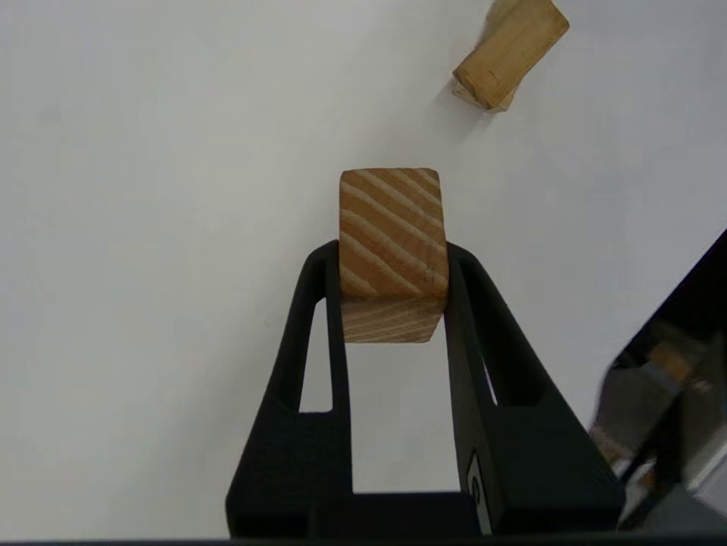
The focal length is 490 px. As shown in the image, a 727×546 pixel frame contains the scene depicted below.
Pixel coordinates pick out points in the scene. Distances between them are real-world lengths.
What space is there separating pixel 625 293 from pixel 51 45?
1.343 ft

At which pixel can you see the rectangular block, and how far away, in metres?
[511, 51], 0.275 metres

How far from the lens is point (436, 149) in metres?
0.319

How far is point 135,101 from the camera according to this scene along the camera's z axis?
298 millimetres

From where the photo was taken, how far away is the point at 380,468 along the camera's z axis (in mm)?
377

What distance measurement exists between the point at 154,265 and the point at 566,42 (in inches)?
11.90

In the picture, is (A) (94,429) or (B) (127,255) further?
(A) (94,429)

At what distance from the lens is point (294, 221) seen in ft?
1.064

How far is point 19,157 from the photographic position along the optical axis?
30.1cm

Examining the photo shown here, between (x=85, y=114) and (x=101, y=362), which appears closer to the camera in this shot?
(x=85, y=114)

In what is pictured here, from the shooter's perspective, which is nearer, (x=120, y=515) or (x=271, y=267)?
(x=271, y=267)

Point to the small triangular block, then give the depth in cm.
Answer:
(391, 250), 11.0 cm

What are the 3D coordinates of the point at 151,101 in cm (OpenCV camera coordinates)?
(-13.0, -10.5, 29.9)

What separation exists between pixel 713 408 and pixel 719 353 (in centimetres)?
4.8

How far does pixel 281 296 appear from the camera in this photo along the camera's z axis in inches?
13.25

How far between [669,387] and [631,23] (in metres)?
0.273

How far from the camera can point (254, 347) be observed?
34.4cm

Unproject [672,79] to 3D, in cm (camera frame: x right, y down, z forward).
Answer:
(20.2, -12.6, 32.0)

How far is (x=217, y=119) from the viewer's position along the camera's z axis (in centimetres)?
30.5
